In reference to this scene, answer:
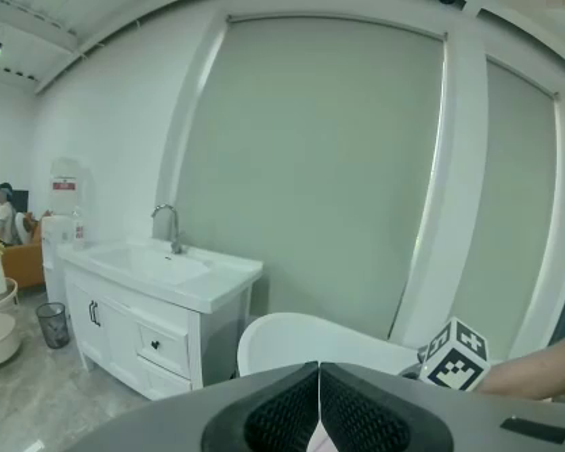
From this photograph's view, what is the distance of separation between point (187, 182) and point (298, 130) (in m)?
0.803

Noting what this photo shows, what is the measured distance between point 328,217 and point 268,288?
1.865 ft

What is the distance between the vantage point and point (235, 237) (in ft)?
4.253

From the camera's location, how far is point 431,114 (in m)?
1.013

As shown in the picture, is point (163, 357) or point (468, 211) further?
point (468, 211)

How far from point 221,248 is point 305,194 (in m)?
0.630

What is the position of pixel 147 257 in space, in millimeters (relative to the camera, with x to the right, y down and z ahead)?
(-803, 159, 1122)

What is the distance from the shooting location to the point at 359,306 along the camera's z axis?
1090 mm

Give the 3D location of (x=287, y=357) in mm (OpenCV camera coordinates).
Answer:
(8, 545, 739)

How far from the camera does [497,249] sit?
0.857 m

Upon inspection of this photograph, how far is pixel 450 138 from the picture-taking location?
85.5 cm

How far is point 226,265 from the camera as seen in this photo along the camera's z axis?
108.1cm

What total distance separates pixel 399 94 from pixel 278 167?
0.876 m

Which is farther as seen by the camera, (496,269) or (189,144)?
(189,144)

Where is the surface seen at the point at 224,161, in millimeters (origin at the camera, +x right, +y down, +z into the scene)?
(-376, -417, 1332)

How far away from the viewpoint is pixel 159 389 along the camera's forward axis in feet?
2.303

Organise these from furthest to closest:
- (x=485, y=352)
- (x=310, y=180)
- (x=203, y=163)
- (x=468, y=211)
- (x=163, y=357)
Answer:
(x=203, y=163) → (x=310, y=180) → (x=468, y=211) → (x=163, y=357) → (x=485, y=352)

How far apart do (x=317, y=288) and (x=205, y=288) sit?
68.5 centimetres

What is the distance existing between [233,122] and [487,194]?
165.4 cm

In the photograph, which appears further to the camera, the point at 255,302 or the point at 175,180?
the point at 175,180

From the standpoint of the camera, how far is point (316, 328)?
891 mm

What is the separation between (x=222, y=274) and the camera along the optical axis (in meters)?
0.942

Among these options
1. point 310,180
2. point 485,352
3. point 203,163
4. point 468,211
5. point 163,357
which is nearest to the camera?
point 485,352
